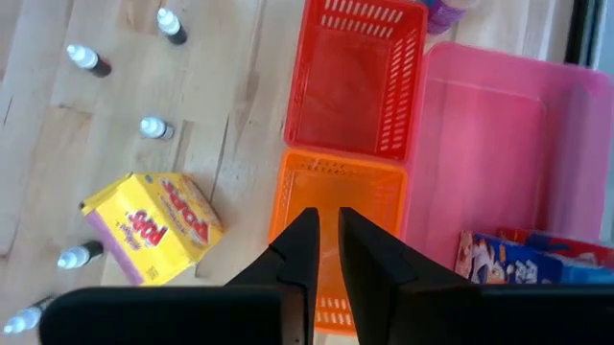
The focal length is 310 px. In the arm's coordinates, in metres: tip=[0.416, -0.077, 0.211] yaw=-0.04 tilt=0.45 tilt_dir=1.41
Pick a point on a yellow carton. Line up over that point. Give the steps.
Yellow carton: pixel (153, 225)
Spot straight below the gripper: (304, 207)
Gap right in the picture ≈ -0.100 m
Gap up in the picture ≈ -0.008 m
Picture right, in the arm's axes = (cos(yaw), sin(yaw)) = (cos(-0.04), sin(-0.04)) = (0.999, -0.040)
Picture up, in the arm's axes = (-sin(yaw), cos(yaw)) = (0.040, 0.999)
Move = gap right × picture right + gap up × picture up = -0.100 × (0.999, -0.040) + (-0.008) × (0.040, 0.999) = (-0.100, -0.004) m
Target = tip + move = (0.416, -0.077) + (-0.100, -0.004) = (0.316, -0.081) m
Distance to move = √((-0.100)² + (-0.004)²) = 0.100 m
Already lined up (within 0.02 m)? 0.100 ≥ 0.02, so no
